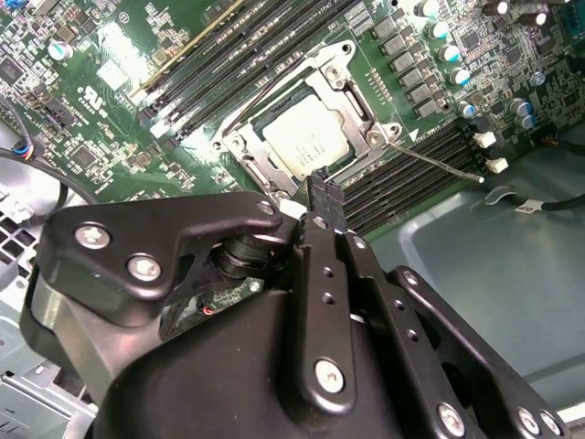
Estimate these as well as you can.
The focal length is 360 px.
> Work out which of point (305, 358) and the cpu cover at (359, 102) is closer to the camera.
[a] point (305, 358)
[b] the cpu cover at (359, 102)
[a] point (305, 358)
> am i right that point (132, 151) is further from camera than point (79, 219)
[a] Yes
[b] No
[a] Yes
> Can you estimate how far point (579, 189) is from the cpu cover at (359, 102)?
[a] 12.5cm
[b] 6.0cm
[a] 12.5cm
